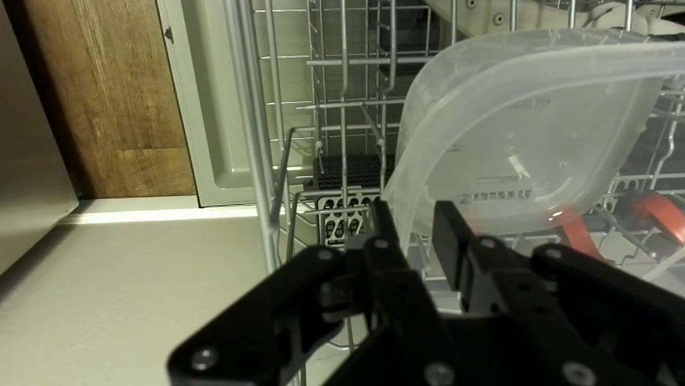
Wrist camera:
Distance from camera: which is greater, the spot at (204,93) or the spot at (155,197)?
The spot at (155,197).
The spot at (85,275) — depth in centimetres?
69.0 cm.
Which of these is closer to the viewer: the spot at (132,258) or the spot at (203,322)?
The spot at (203,322).
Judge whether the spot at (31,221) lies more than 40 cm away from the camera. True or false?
True.
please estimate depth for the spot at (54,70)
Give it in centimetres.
77.6 cm.
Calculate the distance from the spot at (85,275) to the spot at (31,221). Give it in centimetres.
14.2 cm.
